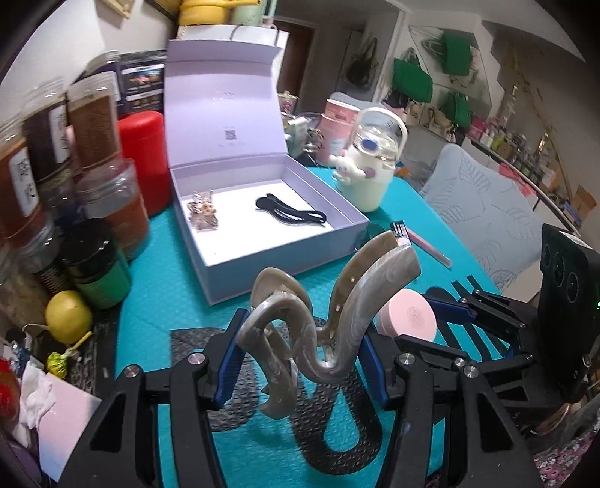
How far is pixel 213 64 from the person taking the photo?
0.300 metres

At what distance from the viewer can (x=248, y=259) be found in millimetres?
213

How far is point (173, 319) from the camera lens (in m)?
0.203

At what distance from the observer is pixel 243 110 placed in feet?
1.145

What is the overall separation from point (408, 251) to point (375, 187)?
1.052 feet

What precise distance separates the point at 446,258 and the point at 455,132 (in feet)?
8.440

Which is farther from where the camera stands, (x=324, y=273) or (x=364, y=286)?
(x=324, y=273)

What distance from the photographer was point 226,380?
7.1 centimetres

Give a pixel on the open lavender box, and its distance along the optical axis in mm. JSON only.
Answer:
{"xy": [285, 259], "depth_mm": 248}

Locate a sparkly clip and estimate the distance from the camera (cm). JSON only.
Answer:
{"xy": [203, 210], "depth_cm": 28.6}

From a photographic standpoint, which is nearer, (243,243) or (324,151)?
(243,243)

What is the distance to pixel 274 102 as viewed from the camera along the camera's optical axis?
380 millimetres

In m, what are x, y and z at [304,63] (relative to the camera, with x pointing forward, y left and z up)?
(2.841, -0.091, 3.154)

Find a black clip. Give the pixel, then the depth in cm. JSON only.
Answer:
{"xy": [291, 214], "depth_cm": 34.5}

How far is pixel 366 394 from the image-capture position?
187 mm

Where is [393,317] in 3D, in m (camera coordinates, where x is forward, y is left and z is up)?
(0.147, -0.066, -0.044)

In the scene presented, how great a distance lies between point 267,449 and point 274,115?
0.493 m

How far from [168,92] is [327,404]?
0.485 metres

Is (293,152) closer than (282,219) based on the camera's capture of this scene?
No

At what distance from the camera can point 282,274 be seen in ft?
0.313
